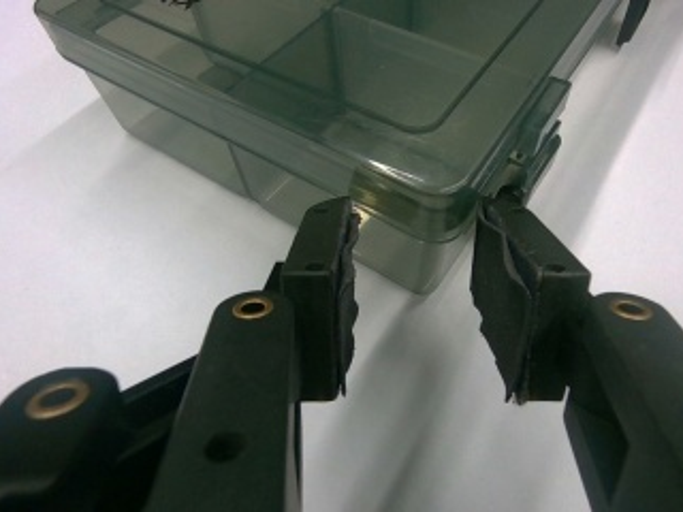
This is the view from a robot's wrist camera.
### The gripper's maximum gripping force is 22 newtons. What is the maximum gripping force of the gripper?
The gripper's maximum gripping force is 22 newtons.

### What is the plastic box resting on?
The plastic box is resting on a white surface.

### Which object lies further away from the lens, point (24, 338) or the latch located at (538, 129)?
It would be point (24, 338).

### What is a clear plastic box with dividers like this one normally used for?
Storing and sorting small items

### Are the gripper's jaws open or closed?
Open

